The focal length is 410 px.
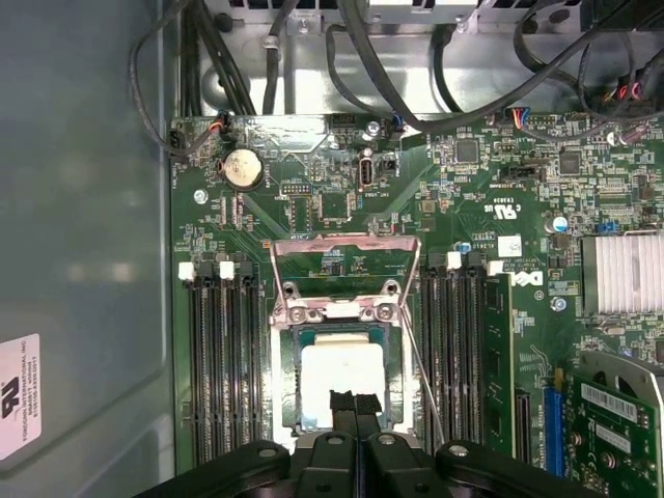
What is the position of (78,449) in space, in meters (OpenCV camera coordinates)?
(-0.087, 0.067, 0.139)

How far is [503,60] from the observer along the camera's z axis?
0.800 feet

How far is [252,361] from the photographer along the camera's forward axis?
0.22 metres

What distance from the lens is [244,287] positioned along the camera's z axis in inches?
8.65

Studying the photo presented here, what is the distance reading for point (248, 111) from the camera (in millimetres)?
236

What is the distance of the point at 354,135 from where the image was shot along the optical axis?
0.23 meters

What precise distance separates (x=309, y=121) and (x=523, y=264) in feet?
0.47

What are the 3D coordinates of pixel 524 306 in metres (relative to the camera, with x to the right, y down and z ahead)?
(0.107, 0.029, 0.227)

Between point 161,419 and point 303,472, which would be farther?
point 161,419

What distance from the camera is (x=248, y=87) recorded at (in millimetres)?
242

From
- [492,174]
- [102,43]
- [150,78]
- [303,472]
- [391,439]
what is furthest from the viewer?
[492,174]

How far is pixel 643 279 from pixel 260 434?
0.731 ft

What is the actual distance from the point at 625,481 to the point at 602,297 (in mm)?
88

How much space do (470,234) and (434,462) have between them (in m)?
0.14

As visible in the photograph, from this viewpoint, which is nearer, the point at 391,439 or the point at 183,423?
the point at 391,439

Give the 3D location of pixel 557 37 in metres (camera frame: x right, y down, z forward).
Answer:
(0.137, -0.131, 0.246)

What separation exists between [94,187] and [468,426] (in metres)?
0.21

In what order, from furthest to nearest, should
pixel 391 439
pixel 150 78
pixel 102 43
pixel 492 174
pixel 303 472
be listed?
1. pixel 492 174
2. pixel 150 78
3. pixel 102 43
4. pixel 391 439
5. pixel 303 472

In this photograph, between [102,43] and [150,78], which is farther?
[150,78]

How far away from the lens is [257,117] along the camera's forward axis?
0.23m

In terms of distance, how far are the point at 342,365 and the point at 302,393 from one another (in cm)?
2.6

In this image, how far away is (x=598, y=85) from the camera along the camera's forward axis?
0.799 ft

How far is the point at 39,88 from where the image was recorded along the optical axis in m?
0.12
